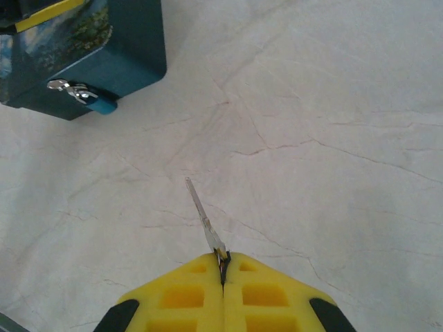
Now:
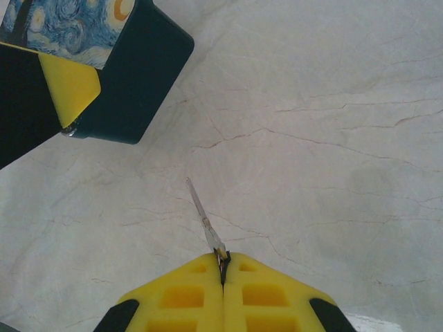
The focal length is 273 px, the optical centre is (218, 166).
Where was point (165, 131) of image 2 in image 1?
[201, 132]
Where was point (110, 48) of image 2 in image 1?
moved
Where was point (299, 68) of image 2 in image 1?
[360, 80]
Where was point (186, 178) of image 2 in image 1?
[220, 184]
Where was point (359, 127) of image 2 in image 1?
[426, 150]
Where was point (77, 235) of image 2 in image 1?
[93, 231]
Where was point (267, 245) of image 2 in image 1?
[307, 266]
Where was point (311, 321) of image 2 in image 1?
on the gripper
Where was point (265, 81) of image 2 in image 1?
[319, 90]
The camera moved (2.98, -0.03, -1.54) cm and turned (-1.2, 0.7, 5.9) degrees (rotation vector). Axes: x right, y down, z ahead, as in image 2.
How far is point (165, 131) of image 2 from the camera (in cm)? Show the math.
Same point in image 1: (201, 132)
Lens distortion: small
Without the rotation = (201, 132) rotated by (1.2, -0.7, -5.9) degrees = (194, 128)
Parallax in x = 194 − 165 = 29 px
Pixels from centre = 194 − 218 = -24 px
Depth = (focal length × move right − pixels from centre × move ahead) / parallax = (273 × 2.98 − (-24) × (-1.54)) / 29 = (813.54 − 36.96) / 29 = 776.58 / 29 = 26.8 cm
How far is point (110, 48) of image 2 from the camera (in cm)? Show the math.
Same point in image 1: it moved, so can't triangulate
Depth by eye ≈ 20.0 cm
